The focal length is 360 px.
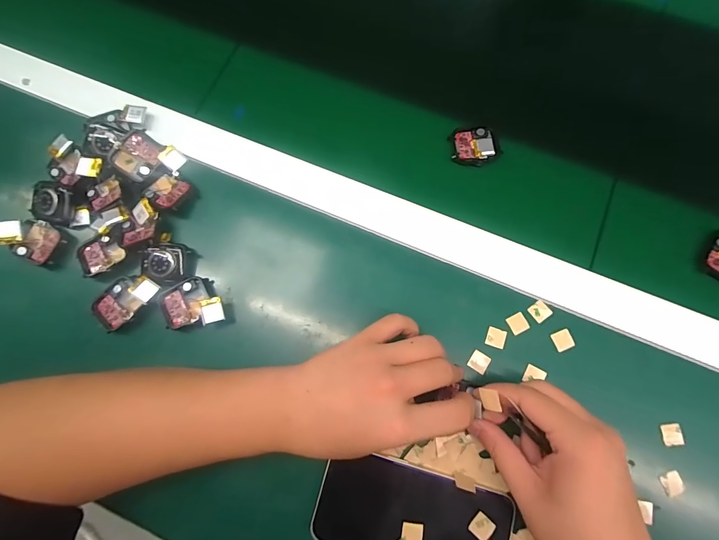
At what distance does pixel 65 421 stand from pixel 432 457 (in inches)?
10.43

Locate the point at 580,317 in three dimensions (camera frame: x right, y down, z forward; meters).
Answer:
(0.188, 0.041, 0.303)

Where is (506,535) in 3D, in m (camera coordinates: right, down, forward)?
(0.110, 0.198, 0.266)

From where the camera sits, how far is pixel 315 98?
0.44 metres

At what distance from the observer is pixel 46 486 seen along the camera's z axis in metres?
0.24

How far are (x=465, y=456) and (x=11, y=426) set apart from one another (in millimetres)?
319

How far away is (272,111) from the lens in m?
0.40

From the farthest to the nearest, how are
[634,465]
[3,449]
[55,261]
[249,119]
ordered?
[249,119] > [55,261] > [634,465] > [3,449]

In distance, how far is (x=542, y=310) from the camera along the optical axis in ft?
1.00

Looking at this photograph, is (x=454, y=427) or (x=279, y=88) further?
(x=279, y=88)

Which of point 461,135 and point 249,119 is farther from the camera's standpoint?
point 249,119

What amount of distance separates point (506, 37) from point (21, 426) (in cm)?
78.0

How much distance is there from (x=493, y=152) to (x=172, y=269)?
0.31 m

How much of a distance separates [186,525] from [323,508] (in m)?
0.12

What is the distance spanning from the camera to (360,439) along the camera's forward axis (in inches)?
8.72

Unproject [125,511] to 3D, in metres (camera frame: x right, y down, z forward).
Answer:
(-0.179, 0.185, 0.273)

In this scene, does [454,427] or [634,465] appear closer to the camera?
[454,427]

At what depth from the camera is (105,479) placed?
25.3 centimetres

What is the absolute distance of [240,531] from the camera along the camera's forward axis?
0.30m

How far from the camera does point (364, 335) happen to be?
25.8cm

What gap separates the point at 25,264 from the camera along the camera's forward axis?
33.1 cm

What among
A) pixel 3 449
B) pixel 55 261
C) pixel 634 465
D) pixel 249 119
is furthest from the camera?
pixel 249 119

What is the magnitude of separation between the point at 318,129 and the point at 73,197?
0.27 m
